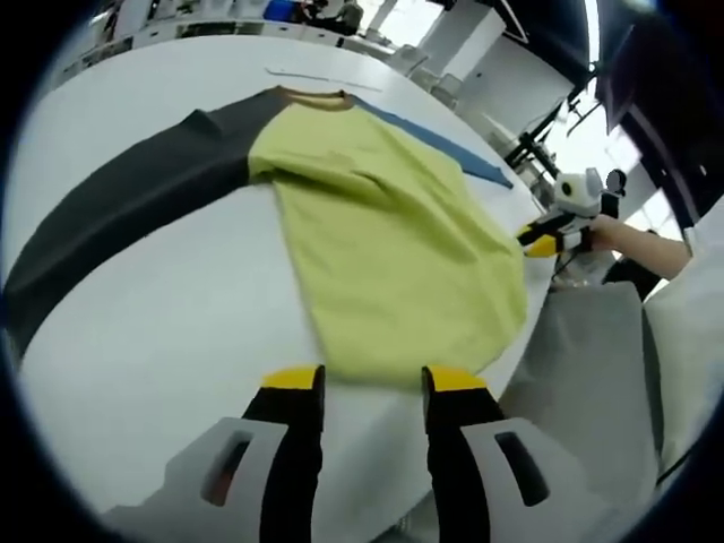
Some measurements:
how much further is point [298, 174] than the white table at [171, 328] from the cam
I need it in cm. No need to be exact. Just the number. 9
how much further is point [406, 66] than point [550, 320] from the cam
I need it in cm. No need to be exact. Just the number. 150
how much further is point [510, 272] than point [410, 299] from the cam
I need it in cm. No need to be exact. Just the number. 8
